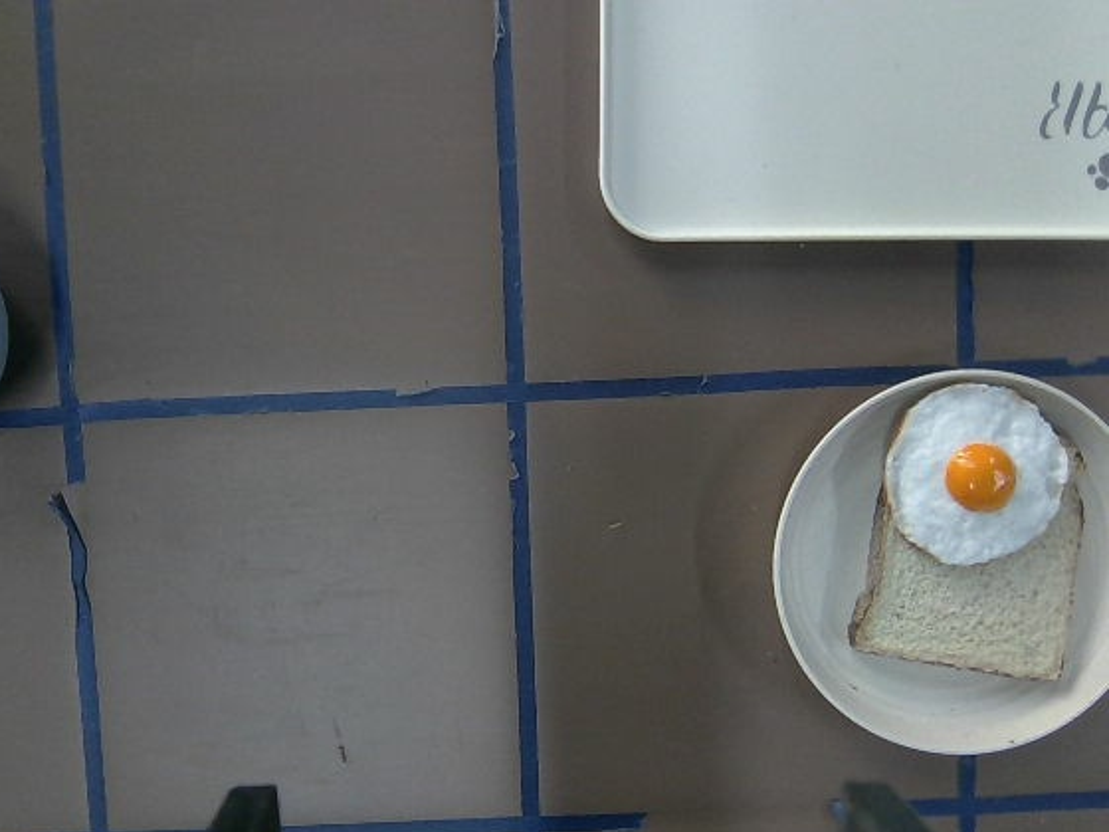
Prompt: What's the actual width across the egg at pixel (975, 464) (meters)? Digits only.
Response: 0.088

